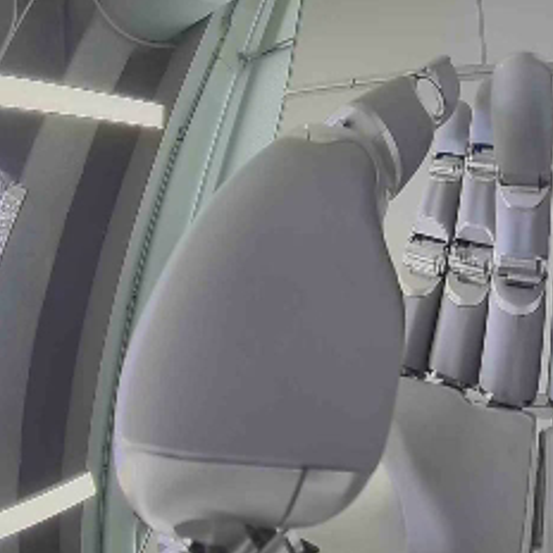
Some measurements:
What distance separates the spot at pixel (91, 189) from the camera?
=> 1.47 meters
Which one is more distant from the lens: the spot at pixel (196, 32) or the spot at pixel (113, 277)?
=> the spot at pixel (196, 32)
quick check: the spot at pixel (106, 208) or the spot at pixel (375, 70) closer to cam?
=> the spot at pixel (375, 70)
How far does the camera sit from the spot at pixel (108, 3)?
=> 1.42 meters
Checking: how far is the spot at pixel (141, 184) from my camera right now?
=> 1.47 meters
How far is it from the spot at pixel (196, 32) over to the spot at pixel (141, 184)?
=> 0.91 meters
